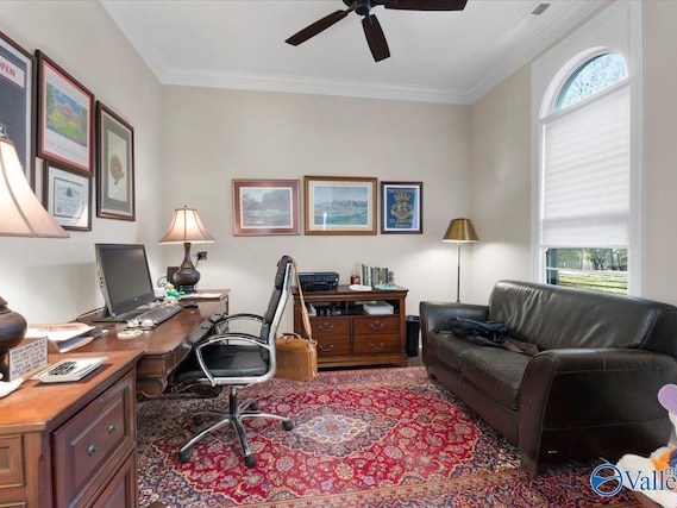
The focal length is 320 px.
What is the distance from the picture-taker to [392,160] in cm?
371

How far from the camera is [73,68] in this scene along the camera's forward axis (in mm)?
1803

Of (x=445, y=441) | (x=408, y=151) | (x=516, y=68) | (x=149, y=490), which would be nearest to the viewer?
(x=149, y=490)

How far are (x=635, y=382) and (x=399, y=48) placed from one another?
2.93m

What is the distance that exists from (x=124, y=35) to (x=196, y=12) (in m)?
0.61

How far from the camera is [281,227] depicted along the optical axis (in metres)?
3.45

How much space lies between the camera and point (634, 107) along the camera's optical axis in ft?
6.74

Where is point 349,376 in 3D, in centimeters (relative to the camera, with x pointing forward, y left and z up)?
(295, -10, -113)

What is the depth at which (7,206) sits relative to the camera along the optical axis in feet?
2.85

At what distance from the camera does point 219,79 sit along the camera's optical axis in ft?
10.7

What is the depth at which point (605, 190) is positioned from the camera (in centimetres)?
231

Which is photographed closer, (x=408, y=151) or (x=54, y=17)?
(x=54, y=17)

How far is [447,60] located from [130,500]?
382 centimetres

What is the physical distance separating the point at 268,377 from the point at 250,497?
0.55m

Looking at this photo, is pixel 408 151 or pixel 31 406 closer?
pixel 31 406

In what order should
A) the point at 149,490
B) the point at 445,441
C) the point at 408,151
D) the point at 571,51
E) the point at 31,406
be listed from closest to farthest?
1. the point at 31,406
2. the point at 149,490
3. the point at 445,441
4. the point at 571,51
5. the point at 408,151

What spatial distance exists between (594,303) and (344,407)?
1815 millimetres

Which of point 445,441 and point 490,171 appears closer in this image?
point 445,441

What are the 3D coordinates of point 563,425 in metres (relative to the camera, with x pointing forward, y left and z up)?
(1.59, -1.10, -0.84)

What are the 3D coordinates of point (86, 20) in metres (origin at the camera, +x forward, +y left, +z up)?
(1.94, 1.56, 1.44)

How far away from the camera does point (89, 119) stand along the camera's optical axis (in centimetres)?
194

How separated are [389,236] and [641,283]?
216cm

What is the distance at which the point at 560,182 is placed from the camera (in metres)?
2.68
